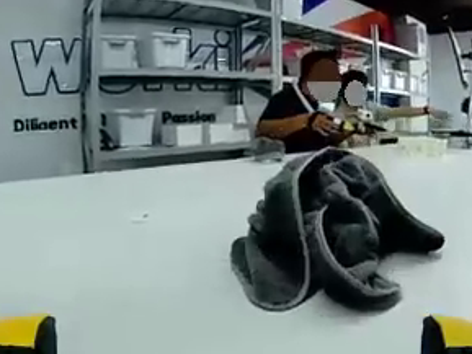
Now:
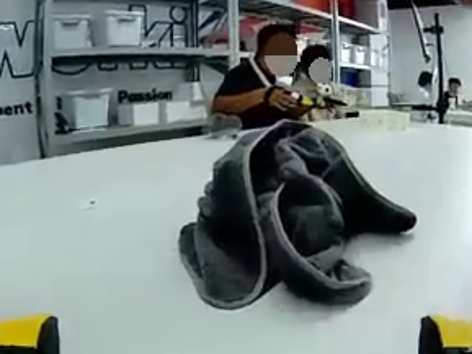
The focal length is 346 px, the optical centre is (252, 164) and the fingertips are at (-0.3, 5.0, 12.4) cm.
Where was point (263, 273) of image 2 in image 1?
[307, 282]
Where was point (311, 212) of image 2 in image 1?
[350, 230]
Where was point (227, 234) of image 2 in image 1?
[276, 247]
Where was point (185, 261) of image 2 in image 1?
[236, 270]
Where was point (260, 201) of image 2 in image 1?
[306, 219]
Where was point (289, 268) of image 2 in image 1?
[330, 276]
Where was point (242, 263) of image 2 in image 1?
[288, 272]
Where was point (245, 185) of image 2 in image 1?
[294, 204]
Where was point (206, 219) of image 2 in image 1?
[257, 233]
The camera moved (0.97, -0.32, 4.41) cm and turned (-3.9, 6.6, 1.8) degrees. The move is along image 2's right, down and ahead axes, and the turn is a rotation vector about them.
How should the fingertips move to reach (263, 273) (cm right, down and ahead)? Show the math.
Same point in image 1: (307, 282)
Lens distortion: too large to triangulate
Estimated depth ≈ 31.0 cm
Right of the camera ≈ 1.1 cm
Down from the camera ≈ 10.2 cm
Offset = (right, down, depth) − fingertips = (1.1, 10.2, 31.0) − (-0.3, 5.0, 12.4) = (1.4, 5.2, 18.6) cm
If I closed now, would that point be between the fingertips? no
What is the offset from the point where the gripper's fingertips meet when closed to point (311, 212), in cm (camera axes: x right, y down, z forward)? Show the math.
Same point in image 1: (350, 230)
Lens distortion: too large to triangulate
Estimated depth ≈ 33.3 cm
Right of the camera ≈ 5.8 cm
Down from the camera ≈ 4.8 cm
Offset = (right, down, depth) − fingertips = (5.8, 4.8, 33.3) − (-0.3, 5.0, 12.4) = (6.1, -0.2, 20.9) cm
If I closed now, would that point be between the fingertips? no
